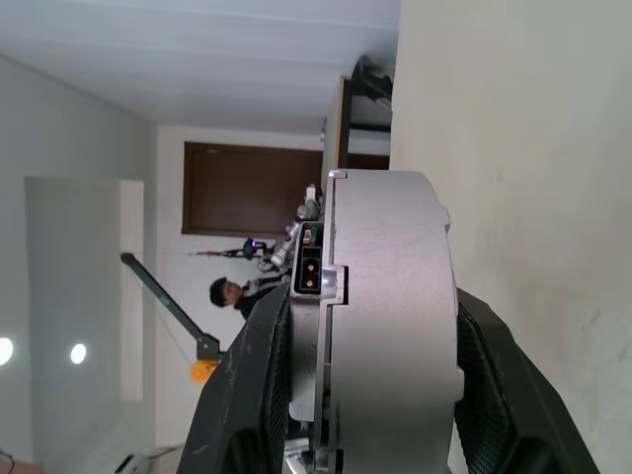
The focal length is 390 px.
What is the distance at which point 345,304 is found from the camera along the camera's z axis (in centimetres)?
7.4

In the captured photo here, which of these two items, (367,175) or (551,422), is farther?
(367,175)

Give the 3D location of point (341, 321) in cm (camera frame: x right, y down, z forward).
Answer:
(0.6, 1.6, 7.3)

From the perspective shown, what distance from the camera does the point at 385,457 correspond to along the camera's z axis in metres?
0.074

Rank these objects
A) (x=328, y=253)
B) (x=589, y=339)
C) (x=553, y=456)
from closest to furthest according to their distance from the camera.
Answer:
(x=553, y=456) < (x=328, y=253) < (x=589, y=339)

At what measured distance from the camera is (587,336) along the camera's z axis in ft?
0.651

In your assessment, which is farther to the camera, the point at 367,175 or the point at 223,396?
the point at 367,175

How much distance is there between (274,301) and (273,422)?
0.088 ft

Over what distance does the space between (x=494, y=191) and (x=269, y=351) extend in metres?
0.275

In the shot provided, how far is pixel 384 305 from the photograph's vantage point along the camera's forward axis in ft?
0.242

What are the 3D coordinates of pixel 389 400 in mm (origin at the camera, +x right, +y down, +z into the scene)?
(14, 30, 71)

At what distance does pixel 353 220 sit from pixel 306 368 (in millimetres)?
33

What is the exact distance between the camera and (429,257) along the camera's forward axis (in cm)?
7.8

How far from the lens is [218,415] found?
0.062m

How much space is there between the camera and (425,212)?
0.086m

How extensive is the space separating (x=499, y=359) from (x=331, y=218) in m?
0.043

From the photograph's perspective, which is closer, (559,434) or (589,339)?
(559,434)

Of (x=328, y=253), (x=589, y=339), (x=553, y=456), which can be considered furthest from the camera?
(x=589, y=339)

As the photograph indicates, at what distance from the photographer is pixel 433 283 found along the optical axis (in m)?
0.075

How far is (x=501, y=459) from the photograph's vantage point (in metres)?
0.063

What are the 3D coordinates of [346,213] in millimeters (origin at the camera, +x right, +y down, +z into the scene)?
(8, -5, 86)
